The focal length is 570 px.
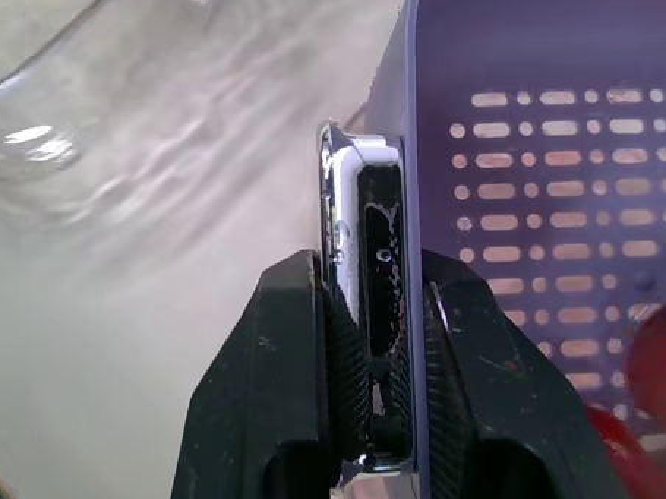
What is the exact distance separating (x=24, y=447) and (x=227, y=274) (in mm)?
95

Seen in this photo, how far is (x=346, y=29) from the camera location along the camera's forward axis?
0.254 meters

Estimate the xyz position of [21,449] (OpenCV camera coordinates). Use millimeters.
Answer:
(-112, 72, 203)

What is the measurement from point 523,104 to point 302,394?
10.0 cm

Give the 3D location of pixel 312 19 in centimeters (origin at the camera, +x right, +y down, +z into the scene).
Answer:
(-0.9, -10.3, 25.4)

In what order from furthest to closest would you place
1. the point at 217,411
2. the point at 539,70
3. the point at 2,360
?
1. the point at 2,360
2. the point at 539,70
3. the point at 217,411

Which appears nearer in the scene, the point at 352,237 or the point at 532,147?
the point at 352,237

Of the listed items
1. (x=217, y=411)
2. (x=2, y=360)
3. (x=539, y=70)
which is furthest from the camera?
(x=2, y=360)

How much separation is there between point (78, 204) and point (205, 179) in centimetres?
5.2

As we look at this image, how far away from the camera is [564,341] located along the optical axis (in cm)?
14.1

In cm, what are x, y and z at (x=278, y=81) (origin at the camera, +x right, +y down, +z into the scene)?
(-2.4, -7.3, 24.7)

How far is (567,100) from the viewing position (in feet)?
0.448

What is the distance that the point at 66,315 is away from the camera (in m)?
0.217

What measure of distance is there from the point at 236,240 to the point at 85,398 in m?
0.080

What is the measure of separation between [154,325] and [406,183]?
0.550ft

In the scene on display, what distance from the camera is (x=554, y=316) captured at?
140 mm

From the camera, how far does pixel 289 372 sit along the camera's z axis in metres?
0.065

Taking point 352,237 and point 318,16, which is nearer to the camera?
point 352,237

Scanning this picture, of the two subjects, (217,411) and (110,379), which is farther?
(110,379)

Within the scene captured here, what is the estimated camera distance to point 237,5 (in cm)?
25.2

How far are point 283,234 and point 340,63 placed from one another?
0.082 meters

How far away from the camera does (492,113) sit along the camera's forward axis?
134mm

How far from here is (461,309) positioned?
7.3 cm
